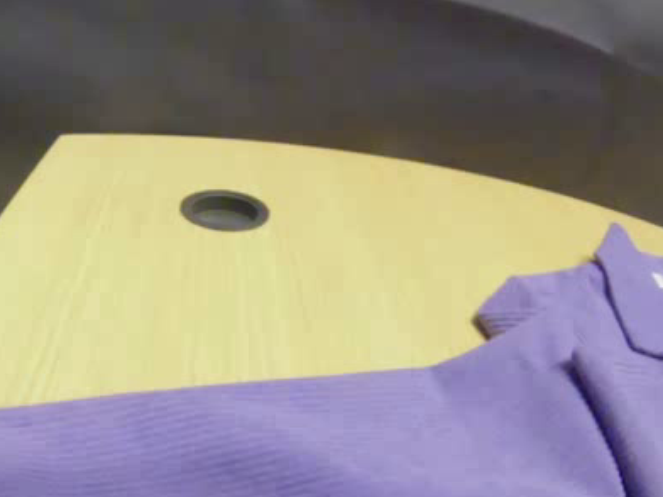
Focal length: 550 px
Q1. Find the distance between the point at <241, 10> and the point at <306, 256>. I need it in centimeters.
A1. 28.2 centimeters

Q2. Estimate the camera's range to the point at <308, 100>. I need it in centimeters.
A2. 50.0 centimeters

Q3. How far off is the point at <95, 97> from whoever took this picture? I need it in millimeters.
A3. 467 millimeters

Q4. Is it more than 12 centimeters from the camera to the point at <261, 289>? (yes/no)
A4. yes

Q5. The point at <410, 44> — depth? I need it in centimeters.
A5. 47.3 centimeters

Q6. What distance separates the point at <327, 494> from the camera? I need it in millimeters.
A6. 160 millimeters

